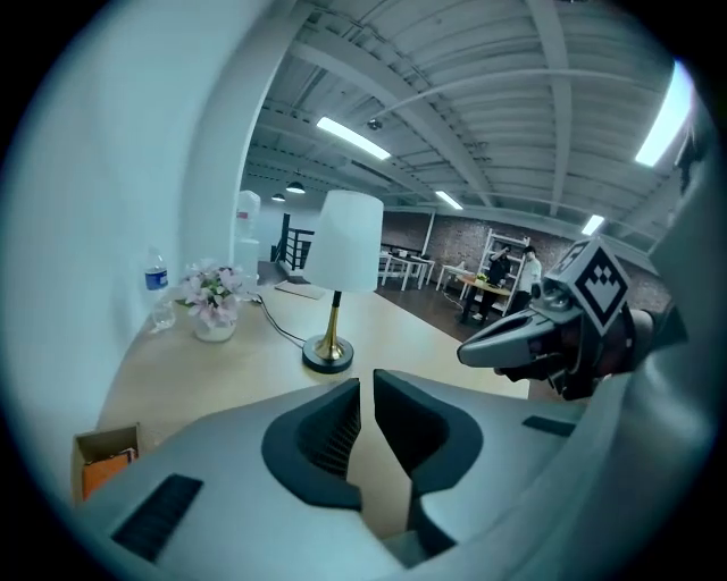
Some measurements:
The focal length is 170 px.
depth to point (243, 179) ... 13.5 feet
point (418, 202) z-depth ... 18.1 feet
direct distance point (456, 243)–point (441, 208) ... 4.4 feet
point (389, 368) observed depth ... 1.4 feet
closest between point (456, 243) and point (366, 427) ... point (366, 427)
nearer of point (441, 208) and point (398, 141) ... point (398, 141)
